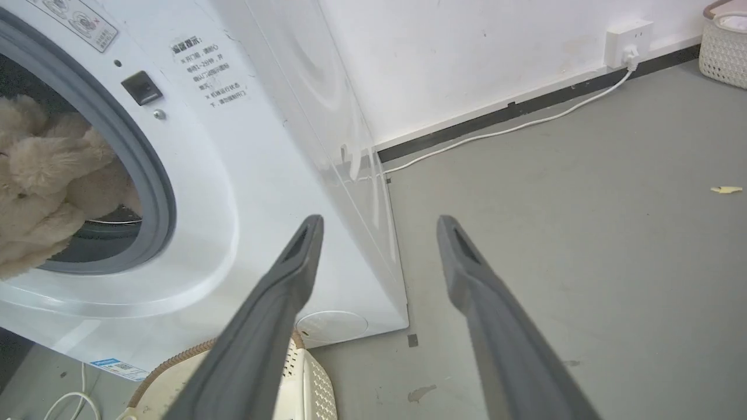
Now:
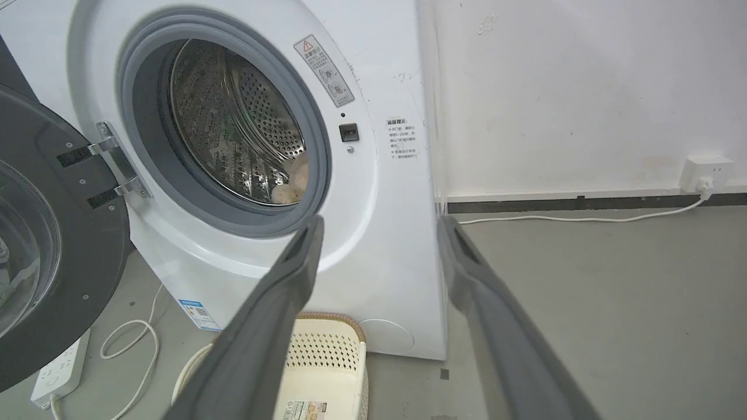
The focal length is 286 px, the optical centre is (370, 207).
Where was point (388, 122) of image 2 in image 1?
[175, 50]
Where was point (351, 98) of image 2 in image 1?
[113, 31]
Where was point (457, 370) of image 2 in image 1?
[424, 332]
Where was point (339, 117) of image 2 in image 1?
[115, 69]
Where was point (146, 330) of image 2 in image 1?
[82, 402]
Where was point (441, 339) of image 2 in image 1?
[395, 309]
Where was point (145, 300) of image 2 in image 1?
[75, 366]
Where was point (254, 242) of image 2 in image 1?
[132, 274]
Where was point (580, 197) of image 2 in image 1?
[511, 104]
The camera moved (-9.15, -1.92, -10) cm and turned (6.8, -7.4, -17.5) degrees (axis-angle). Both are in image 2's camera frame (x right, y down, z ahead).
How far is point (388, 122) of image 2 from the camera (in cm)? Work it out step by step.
Match in image 1: (175, 50)
Lens distortion: small
With the camera's turn undone = (175, 50) rotated by (-6.8, 7.4, 17.5) degrees = (277, 60)
Parallax in x = 277 - 388 = -111 px
Pixels from centre = 277 - 370 = -93 px
Depth = (focal length * move right - pixels from centre * move ahead) / parallax = (286 * (-9.15) - (-93) * (-10)) / (-111) = (-2616.9 - 930) / (-111) = -3546.9 / (-111) = 32.0 cm
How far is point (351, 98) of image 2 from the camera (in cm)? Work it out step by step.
Match in image 1: (113, 31)
Lens distortion: too large to triangulate
Depth by eye ≈ 32.9 cm
